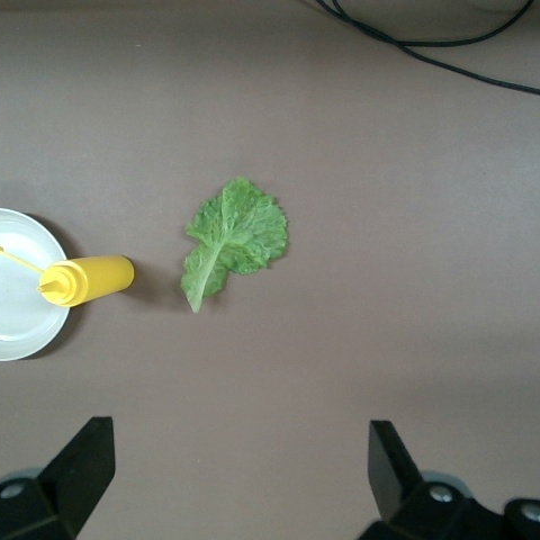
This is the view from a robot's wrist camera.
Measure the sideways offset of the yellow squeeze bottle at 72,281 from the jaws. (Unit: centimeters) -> 18.5 cm to the left, approximately.
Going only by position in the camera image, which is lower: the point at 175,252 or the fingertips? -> In the camera image, the fingertips appear lower than the point at 175,252.
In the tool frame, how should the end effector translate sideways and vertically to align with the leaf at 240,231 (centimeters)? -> Move the gripper 2.8 cm to the left and 6.6 cm up.
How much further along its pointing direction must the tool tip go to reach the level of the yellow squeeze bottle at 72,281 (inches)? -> Close to 10.6 in.
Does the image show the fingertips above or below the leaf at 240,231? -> In the image, the fingertips are below the leaf at 240,231.
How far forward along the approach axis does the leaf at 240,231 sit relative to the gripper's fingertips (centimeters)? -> Still 39.3 cm.
